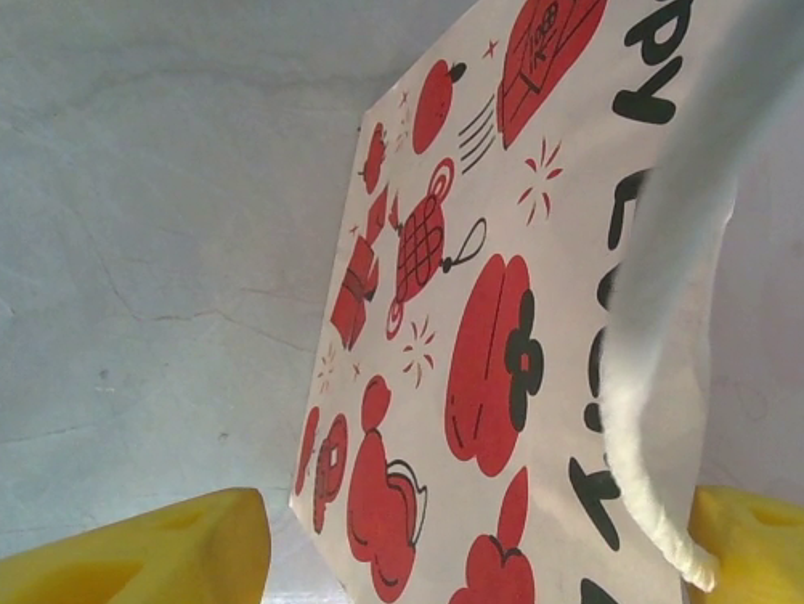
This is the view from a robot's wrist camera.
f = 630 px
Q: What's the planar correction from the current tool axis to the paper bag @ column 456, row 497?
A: Left 3 mm and down 48 mm.
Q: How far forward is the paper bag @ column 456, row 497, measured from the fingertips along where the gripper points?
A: 53 mm.
